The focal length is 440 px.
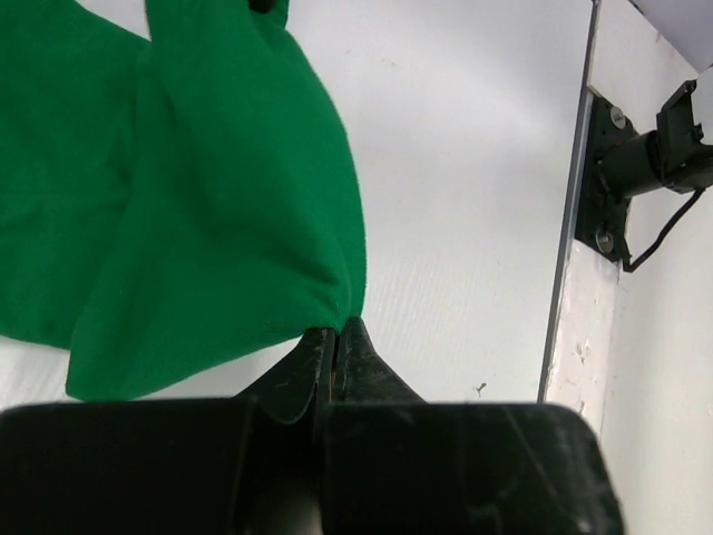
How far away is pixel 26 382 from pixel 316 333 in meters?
0.199

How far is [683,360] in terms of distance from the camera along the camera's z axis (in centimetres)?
55.6

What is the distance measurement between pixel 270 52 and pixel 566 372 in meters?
0.394

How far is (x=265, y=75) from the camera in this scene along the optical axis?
0.192m

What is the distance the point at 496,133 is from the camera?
17.15 inches

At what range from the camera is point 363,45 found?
37.0cm

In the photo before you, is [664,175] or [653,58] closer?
[664,175]

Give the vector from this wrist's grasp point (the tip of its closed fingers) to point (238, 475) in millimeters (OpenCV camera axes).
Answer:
(-4, 1, -113)

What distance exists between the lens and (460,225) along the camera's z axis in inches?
15.49

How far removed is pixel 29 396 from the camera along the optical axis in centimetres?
22.6

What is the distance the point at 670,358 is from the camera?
54.2 cm

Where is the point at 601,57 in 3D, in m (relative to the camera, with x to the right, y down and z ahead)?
(0.306, -0.274, 0.546)

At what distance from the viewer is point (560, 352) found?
0.432 m

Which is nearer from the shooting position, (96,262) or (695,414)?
(96,262)

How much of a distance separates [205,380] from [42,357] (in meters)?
0.086

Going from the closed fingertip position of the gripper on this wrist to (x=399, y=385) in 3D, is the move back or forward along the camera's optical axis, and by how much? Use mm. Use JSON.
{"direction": "back", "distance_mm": 63}

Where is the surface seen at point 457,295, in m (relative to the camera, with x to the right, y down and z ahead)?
(0.085, 0.019, 0.380)

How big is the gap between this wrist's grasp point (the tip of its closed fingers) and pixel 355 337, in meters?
0.033

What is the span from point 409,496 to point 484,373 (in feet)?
1.230

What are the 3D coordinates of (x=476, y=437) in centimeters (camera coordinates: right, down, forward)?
(0.9, 1.2, 3.2)

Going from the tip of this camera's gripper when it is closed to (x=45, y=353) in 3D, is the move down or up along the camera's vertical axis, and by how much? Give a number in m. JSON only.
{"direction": "down", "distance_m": 0.027}

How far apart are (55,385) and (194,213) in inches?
4.76

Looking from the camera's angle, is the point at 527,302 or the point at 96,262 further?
the point at 527,302

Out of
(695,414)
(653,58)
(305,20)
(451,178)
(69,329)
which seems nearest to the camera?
(69,329)

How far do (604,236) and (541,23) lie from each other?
0.259m

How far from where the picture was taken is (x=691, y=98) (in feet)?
1.256

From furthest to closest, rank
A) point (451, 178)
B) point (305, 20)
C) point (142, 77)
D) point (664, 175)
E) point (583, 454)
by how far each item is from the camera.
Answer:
point (664, 175)
point (451, 178)
point (305, 20)
point (142, 77)
point (583, 454)
